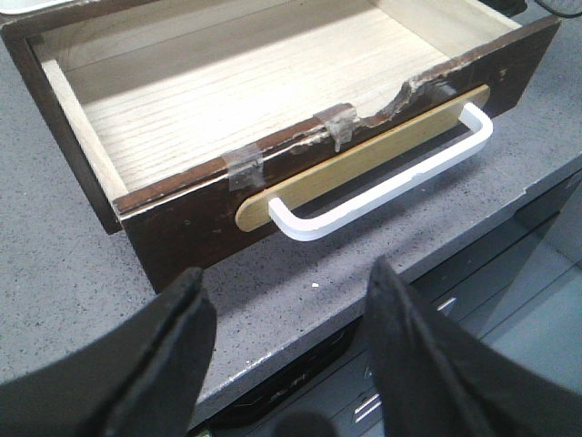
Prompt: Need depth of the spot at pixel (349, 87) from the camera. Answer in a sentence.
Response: It's roughly 37.7 cm from the lens.

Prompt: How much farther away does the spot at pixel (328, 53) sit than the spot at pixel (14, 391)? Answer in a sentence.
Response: The spot at pixel (328, 53) is 34.6 cm farther back.

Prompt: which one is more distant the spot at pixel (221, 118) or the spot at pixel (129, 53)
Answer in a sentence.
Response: The spot at pixel (129, 53) is farther.

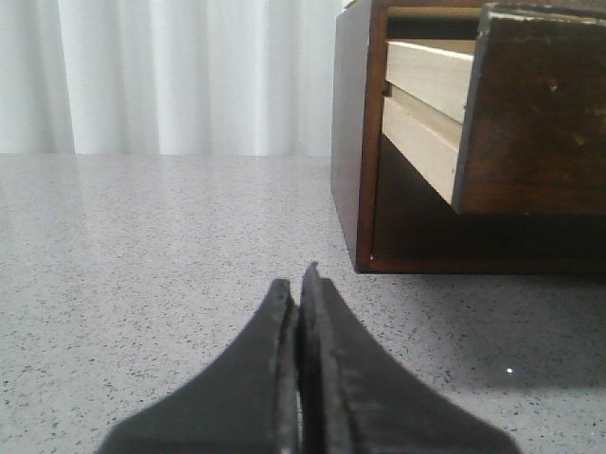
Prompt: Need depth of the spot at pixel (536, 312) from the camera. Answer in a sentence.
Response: It's roughly 32.2 cm from the lens.

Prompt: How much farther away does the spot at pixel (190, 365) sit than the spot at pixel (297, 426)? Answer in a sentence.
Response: The spot at pixel (190, 365) is 18.8 cm farther back.

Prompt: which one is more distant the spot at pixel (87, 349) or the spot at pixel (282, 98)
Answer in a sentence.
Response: The spot at pixel (282, 98) is farther.

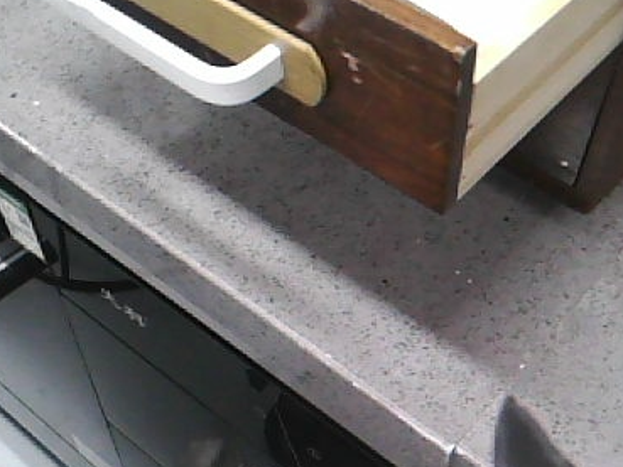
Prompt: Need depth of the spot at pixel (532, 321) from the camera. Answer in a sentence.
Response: It's roughly 41.5 cm from the lens.

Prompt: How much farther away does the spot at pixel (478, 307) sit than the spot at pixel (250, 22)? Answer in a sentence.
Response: The spot at pixel (478, 307) is 9.6 cm farther back.

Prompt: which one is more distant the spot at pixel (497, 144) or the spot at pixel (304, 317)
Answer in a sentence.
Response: The spot at pixel (304, 317) is farther.

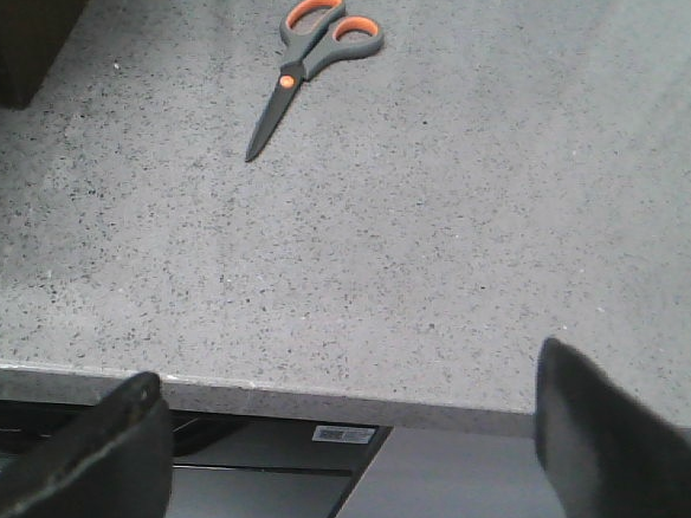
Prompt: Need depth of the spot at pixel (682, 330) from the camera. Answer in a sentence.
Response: It's roughly 35.7 cm from the lens.

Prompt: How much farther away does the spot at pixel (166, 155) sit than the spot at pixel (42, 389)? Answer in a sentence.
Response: The spot at pixel (166, 155) is 7.4 cm farther back.

